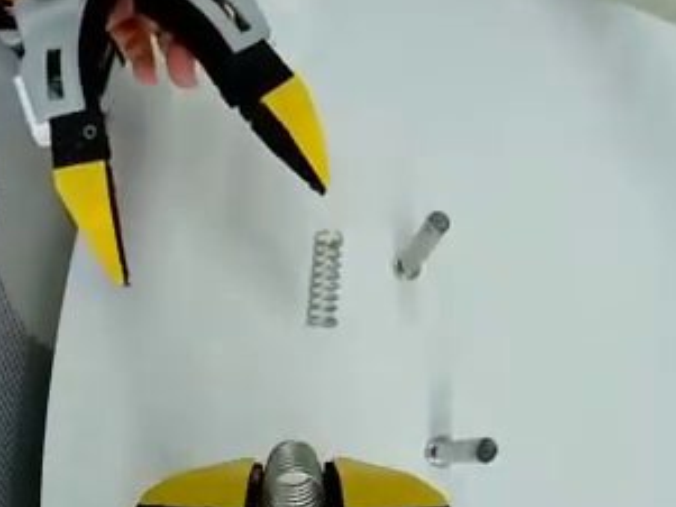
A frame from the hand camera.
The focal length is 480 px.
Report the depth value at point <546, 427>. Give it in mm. Somewhere near 245 mm.
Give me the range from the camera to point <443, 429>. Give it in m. That's 0.238 m.
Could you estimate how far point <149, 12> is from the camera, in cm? Around 19.3 cm.
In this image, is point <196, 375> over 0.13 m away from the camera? yes
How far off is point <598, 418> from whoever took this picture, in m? About 0.250 m.
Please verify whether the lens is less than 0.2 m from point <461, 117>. no
